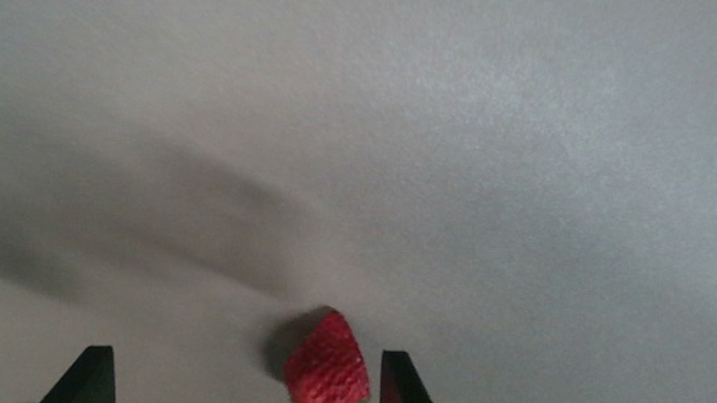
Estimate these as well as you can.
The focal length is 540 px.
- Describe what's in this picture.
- A red strawberry sits on a plain grey surface between two dark gripper fingertips, with a blurry shadow off to the left.
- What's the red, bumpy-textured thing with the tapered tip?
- A strawberry.
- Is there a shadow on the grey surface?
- Yes, there's a soft dark shadow on the left side.
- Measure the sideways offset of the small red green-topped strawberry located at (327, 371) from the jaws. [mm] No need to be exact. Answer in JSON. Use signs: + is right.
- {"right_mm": 26}
